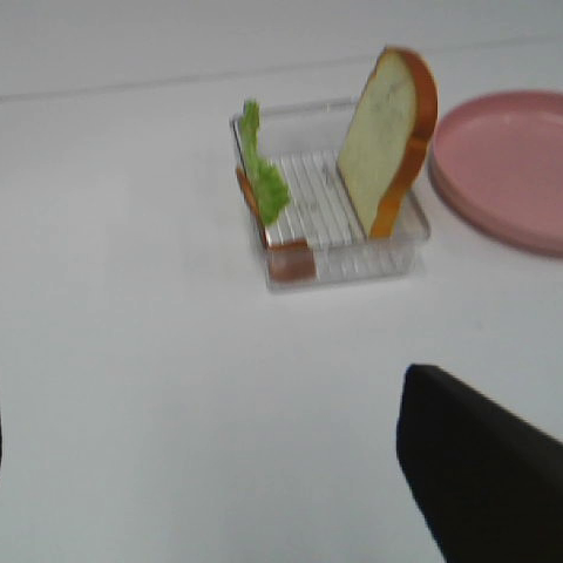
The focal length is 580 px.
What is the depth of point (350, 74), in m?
0.703
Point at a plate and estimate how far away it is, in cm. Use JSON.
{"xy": [502, 147], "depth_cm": 58.0}
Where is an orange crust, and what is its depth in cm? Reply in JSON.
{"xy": [427, 102], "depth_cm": 42.9}
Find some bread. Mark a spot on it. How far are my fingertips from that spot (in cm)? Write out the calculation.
Where the fingertips would meet: at (196, 408), depth: about 12.1 cm
Bread: at (382, 153), depth: about 48.1 cm
Forward = object depth - fingertip depth = 48.1 - 12.1 = 36.0 cm
Right of the fingertips: about 15.4 cm
Down from the fingertips: about -11.7 cm
Total distance = sqrt(forward^2 + right^2 + down^2) = sqrt(36.0^2 + 15.4^2 + (-11.7)^2) = 40.9 cm
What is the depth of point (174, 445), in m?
0.396
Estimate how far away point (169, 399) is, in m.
0.420
